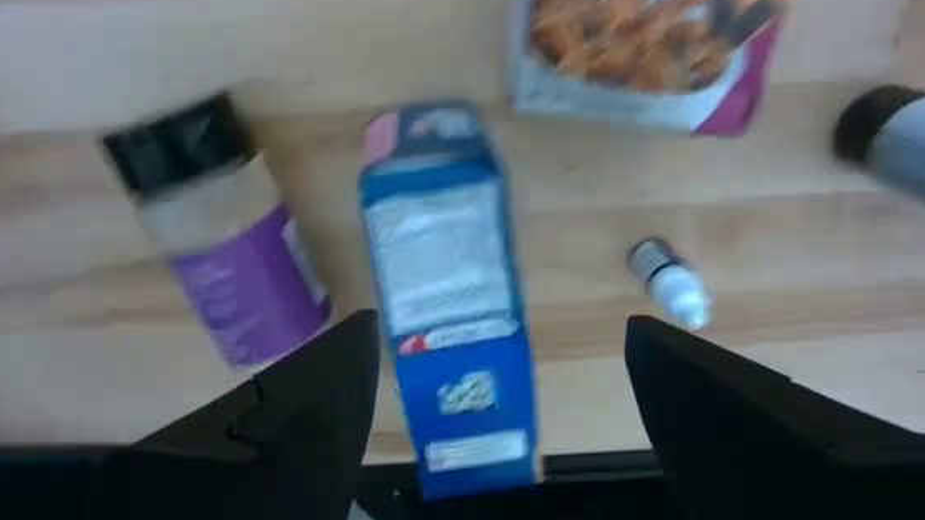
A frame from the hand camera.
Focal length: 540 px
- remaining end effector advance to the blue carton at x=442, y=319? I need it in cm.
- 4.5 cm
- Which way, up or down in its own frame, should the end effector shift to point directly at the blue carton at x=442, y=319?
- Down
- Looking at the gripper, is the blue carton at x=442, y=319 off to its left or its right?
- Left
